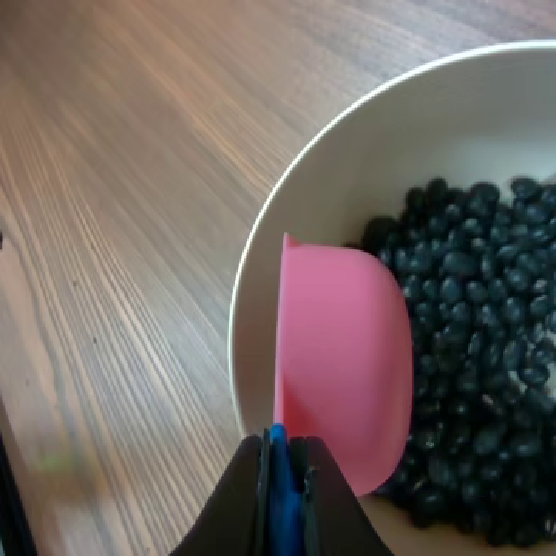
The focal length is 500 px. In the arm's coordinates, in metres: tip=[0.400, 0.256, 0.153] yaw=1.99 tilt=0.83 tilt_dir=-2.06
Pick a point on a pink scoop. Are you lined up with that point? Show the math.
Pink scoop: pixel (343, 329)
Going straight down, the gripper lands at: (356, 443)
Error right in the image ≈ -0.002 m
Error up in the image ≈ 0.027 m
Image right, in the arm's axes = (cos(yaw), sin(yaw)) = (cos(1.99), sin(1.99)) = (-0.407, 0.913)
Image up, in the arm's axes = (-sin(yaw), cos(yaw)) = (-0.913, -0.407)
Move = error right × image right + error up × image up = -0.002 × (-0.407, 0.913) + 0.027 × (-0.913, -0.407) = (-0.024, -0.013) m
New position = tip + move = (0.400, 0.256) + (-0.024, -0.013) = (0.376, 0.243) m
Distance to move = √((-0.024)² + (-0.013)²) = 0.027 m
Lined up (within 0.02 m)? 0.027 ≥ 0.02, so no
